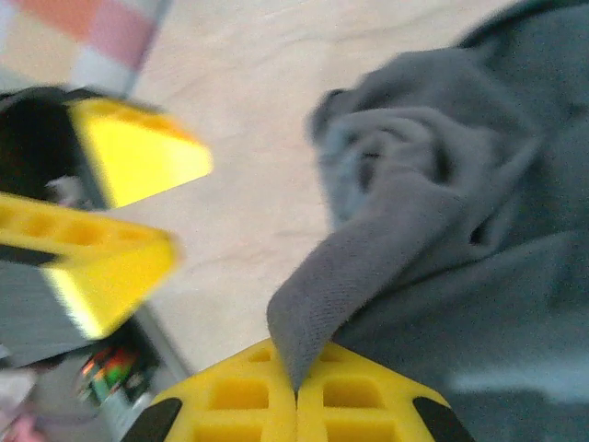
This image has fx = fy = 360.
Q1. Does the camera see the spot at pixel column 166, row 281 from a shorter distance than the spot at pixel column 112, row 48? Return a boolean.
A1. true

Q2. Estimate depth: the spot at pixel column 155, row 203.
A2. about 47.2cm

Q3. how far is the spot at pixel column 155, row 203 from the spot at pixel column 249, row 272 in real life
A3. about 20.3cm

Q4. How distant is the spot at pixel column 112, row 48 from the spot at pixel column 166, row 281?
A4. about 42.0cm

Q5. camera to the spot at pixel column 292, row 213 distance pls
A5. about 32.4cm

Q6. What's the distance between the spot at pixel column 292, row 213 and the spot at pixel column 217, row 280?
A6. about 11.0cm

